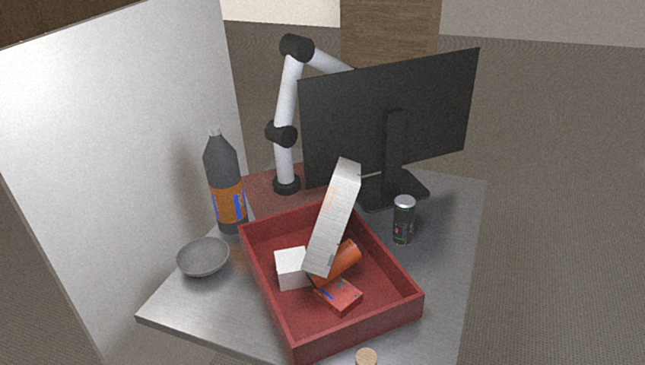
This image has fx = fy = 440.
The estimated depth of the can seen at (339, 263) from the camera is 982 millimetres.
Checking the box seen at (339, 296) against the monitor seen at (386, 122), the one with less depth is the box.
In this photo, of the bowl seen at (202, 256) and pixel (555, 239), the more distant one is pixel (555, 239).
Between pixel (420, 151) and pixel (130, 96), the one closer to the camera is pixel (130, 96).
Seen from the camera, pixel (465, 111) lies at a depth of 1297 millimetres.
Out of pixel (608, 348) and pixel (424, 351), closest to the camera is pixel (424, 351).
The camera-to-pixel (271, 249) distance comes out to 1161 millimetres.
